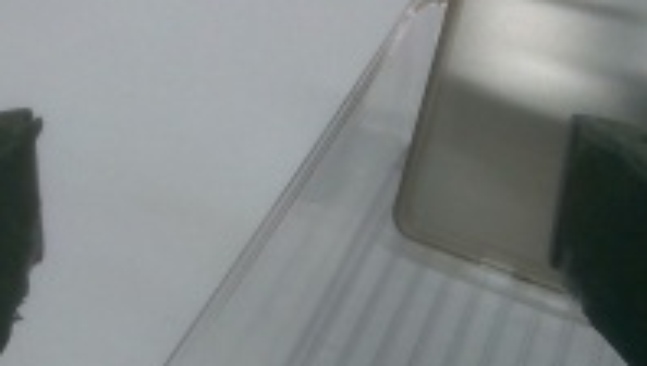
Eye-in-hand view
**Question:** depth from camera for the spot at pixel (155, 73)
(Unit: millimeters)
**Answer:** It's roughly 339 millimeters from the lens.

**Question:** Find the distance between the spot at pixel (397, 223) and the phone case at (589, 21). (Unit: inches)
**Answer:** Roughly 3.7 inches in a straight line.

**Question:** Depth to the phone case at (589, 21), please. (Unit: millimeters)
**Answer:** 233 millimeters or so.

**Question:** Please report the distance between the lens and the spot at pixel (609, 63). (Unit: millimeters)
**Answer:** Depth: 234 millimeters.

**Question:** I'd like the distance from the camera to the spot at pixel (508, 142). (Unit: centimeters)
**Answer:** Somewhere near 24.9 centimeters.

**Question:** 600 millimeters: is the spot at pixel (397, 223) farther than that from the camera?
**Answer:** No.

